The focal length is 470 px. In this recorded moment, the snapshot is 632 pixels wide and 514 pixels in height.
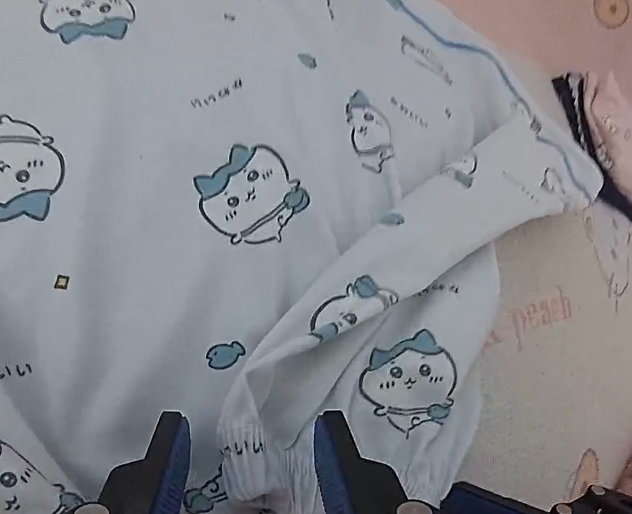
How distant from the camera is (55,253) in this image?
12.0 cm

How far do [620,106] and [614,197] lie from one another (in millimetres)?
100

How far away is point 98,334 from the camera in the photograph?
122mm

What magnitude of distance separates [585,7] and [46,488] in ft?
2.330

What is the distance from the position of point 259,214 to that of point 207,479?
8.9 centimetres

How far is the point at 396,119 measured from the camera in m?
0.218

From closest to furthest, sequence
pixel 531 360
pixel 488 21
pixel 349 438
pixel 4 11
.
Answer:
1. pixel 349 438
2. pixel 4 11
3. pixel 531 360
4. pixel 488 21

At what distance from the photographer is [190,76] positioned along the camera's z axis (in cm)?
16.3

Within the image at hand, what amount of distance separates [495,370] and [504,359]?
0.010 meters

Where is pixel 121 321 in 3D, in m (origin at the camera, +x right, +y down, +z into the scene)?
(-0.056, 0.018, 0.127)

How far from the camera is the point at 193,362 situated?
0.136 metres

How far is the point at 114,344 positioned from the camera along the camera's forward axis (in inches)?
4.89

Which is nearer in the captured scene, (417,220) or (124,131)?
(124,131)

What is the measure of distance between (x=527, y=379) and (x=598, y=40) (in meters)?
0.540

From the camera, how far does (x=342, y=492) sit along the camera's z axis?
88mm

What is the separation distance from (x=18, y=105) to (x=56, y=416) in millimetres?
99

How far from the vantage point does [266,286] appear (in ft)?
0.514

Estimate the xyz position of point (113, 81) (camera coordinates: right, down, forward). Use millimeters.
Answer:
(-68, -63, 146)

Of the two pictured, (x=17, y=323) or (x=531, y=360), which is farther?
(x=531, y=360)

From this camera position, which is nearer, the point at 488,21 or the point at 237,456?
the point at 237,456

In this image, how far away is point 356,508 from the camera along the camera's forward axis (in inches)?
3.19

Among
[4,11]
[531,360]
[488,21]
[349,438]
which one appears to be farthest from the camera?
[488,21]

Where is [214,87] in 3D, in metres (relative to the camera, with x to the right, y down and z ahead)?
(-0.036, -0.065, 0.168)
